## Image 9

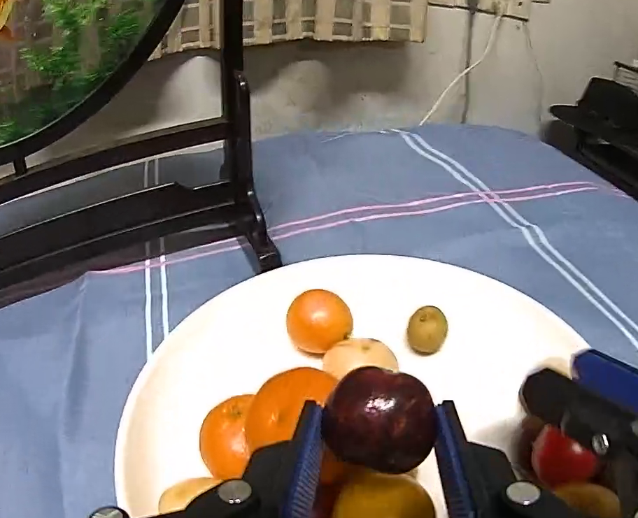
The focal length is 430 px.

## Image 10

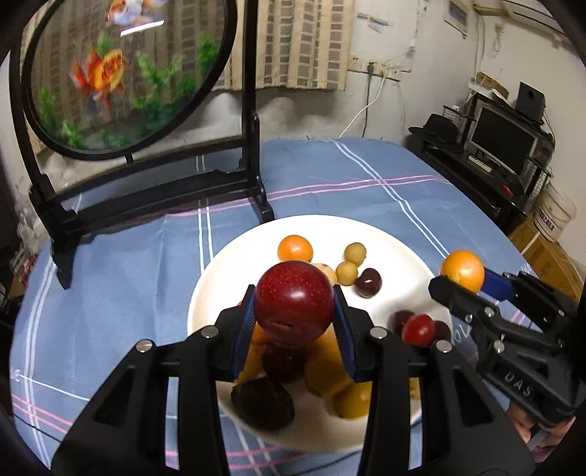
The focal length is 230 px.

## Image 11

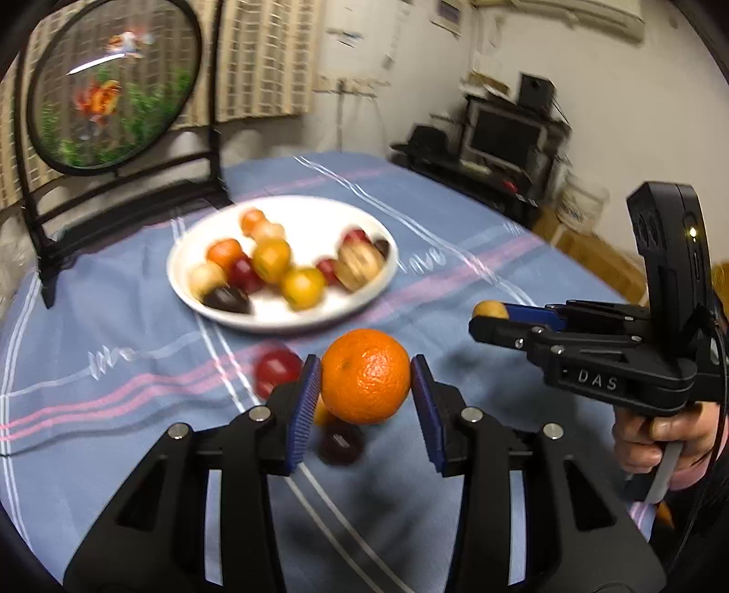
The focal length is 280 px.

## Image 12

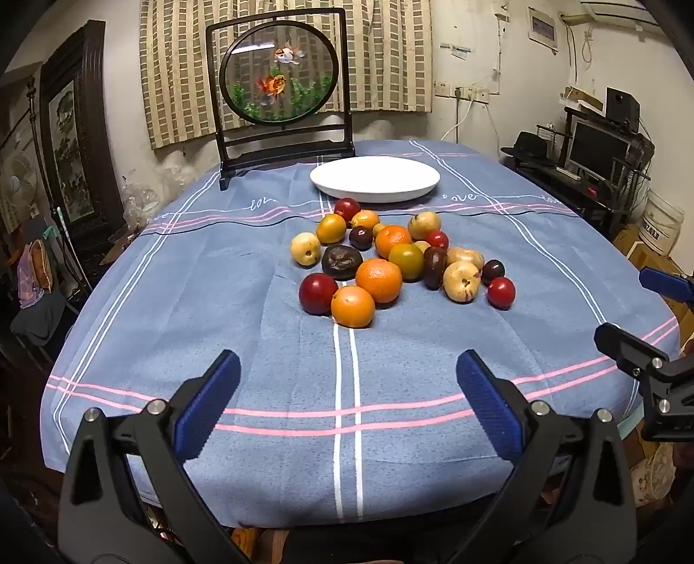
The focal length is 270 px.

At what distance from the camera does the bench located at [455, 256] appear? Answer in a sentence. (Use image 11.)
It's 35.7 cm away.
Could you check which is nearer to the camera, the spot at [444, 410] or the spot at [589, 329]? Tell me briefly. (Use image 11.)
Should be the spot at [444, 410].
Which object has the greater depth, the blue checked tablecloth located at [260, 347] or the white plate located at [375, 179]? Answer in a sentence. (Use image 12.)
The white plate is further.
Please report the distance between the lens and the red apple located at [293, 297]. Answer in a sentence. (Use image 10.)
I'd say 9.2 cm.
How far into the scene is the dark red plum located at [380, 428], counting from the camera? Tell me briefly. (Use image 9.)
Depth: 10.1 cm.
